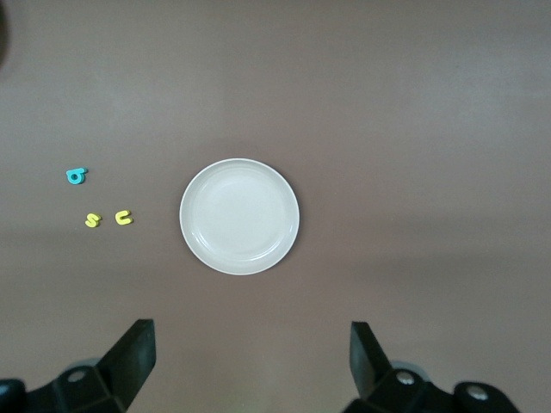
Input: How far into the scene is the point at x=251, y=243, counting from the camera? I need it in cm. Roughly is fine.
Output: Approx. 58 centimetres.
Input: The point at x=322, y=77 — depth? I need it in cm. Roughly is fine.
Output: Approx. 54 centimetres.
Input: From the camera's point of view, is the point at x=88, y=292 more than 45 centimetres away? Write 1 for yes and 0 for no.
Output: 1
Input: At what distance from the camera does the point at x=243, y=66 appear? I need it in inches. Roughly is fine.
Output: Approx. 21 inches.
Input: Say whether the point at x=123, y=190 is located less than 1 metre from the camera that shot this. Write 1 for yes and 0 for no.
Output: 1
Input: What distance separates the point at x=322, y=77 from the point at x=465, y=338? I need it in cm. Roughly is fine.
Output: Approx. 53 centimetres.
